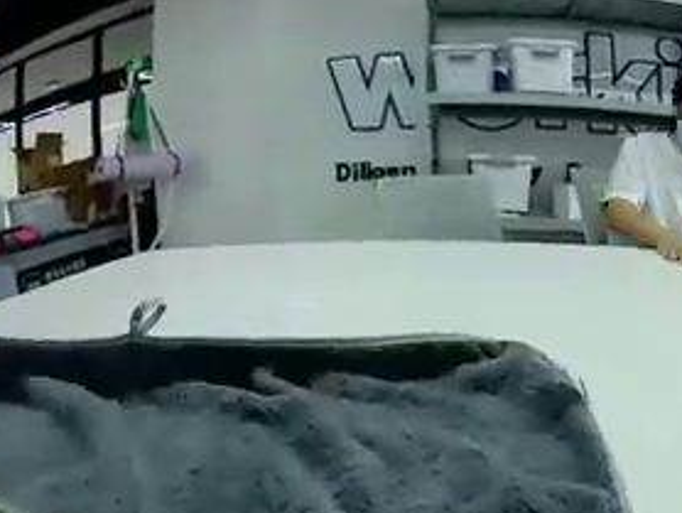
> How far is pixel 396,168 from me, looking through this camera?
Approximately 288 centimeters
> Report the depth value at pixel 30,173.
Approximately 272 centimeters
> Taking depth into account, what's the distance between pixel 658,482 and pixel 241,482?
Approximately 24 centimeters
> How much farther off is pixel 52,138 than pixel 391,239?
Approximately 114 centimeters
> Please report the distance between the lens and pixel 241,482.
Approximately 26 centimeters
